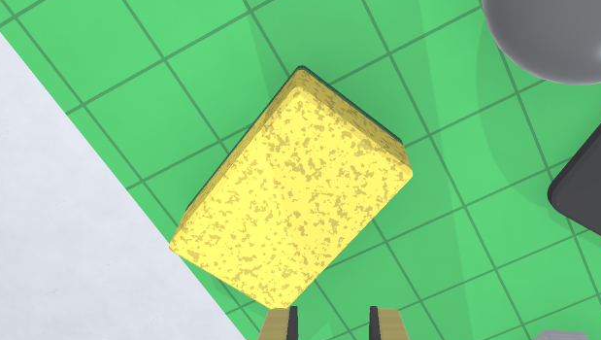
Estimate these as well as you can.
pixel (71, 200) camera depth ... 40.4 in.
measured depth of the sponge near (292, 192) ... 8.0 in.
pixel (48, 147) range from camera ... 38.5 in.
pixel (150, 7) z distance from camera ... 8.2 in.
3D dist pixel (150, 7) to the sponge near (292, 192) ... 3.6 in.
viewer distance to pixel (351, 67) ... 8.4 in.
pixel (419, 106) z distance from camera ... 8.7 in.
